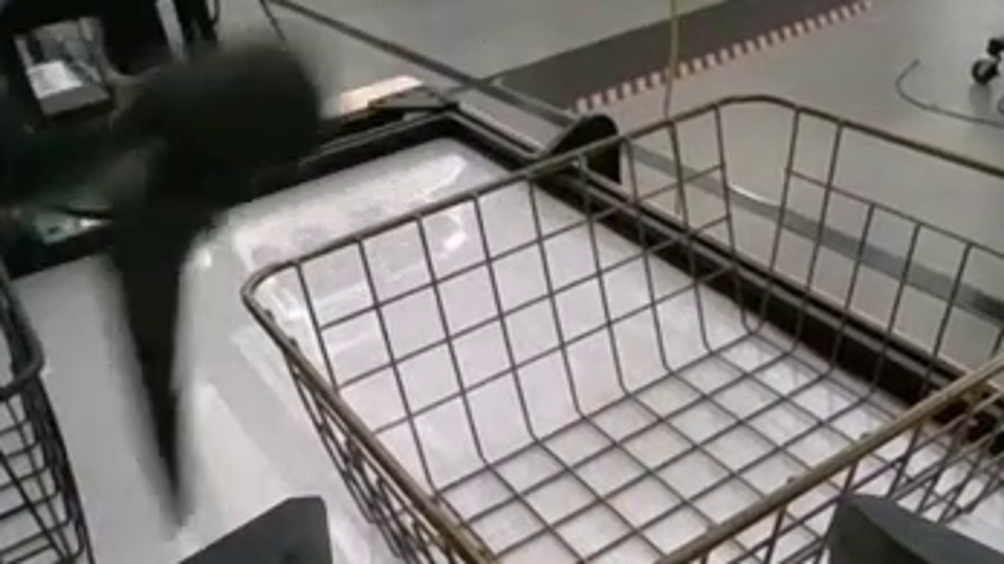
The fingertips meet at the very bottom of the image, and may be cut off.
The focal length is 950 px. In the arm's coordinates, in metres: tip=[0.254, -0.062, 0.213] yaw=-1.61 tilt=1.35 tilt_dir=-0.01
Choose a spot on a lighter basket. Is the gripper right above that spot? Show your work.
Lighter basket: pixel (719, 406)
Where the gripper would land: below the picture
Error right in the picture ≈ 0.078 m
Error up in the picture ≈ 0.314 m
Picture right, in the arm's axes = (cos(yaw), sin(yaw)) = (cos(-1.61), sin(-1.61)) = (-0.039, -0.999)
Picture up, in the arm's axes = (-sin(yaw), cos(yaw)) = (0.999, -0.039)
Move = error right · picture right + error up · picture up = 0.078 · (-0.039, -0.999) + 0.314 · (0.999, -0.039) = (0.311, -0.090) m
New position = tip + move = (0.254, -0.062) + (0.311, -0.090) = (0.565, -0.152) m
Distance to move = √(0.311² + (-0.090)²) = 0.324 m
Lined up (within 0.02 m)? 0.324 ≥ 0.02, so no
